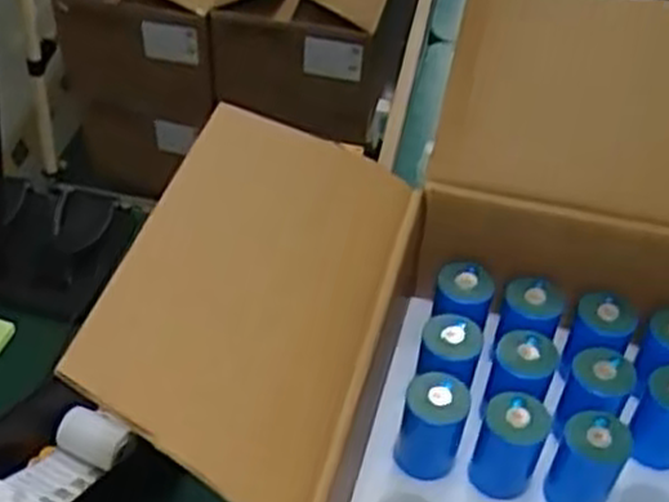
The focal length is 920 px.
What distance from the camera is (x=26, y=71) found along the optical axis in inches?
64.01

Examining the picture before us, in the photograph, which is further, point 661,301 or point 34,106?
point 34,106

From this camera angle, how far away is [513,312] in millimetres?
579

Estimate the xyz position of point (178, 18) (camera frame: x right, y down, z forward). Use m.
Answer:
(-0.260, -0.385, 1.531)

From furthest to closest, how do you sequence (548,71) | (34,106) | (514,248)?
(34,106) > (548,71) > (514,248)

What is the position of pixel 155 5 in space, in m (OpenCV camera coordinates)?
(-0.302, -0.412, 1.551)

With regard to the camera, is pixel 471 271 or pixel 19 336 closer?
pixel 471 271

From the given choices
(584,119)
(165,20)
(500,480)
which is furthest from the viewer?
(165,20)

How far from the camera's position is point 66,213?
2.712 ft

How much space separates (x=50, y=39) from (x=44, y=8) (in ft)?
0.17

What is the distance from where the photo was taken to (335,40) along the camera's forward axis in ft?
4.83

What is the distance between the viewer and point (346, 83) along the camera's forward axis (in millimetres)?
1523

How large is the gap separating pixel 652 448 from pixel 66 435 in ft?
1.38

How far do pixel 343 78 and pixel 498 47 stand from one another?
87.7 cm

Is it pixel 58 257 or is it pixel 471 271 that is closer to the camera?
pixel 471 271

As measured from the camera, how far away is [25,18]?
149.0 centimetres

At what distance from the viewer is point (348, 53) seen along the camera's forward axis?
1473 millimetres

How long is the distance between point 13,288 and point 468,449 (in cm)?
45.0

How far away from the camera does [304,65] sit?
158.8 cm

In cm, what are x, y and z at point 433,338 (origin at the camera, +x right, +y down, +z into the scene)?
(6.0, 5.4, 55.9)

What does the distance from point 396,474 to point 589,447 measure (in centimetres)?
11.5

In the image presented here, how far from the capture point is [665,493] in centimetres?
55.8
